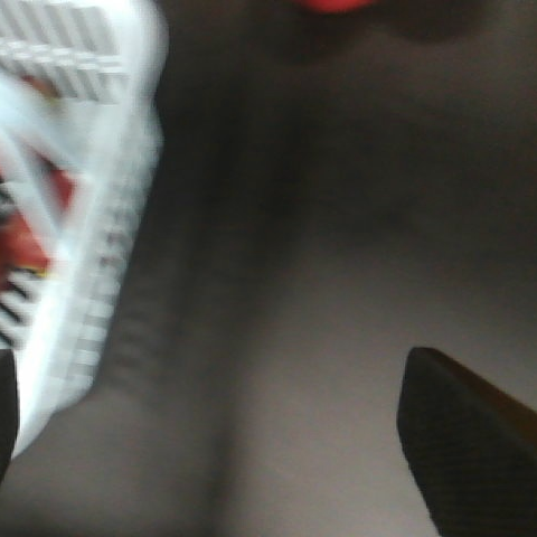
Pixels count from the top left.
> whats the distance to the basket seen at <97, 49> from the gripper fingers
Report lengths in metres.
0.312
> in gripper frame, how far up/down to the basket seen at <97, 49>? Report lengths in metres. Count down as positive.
-0.066
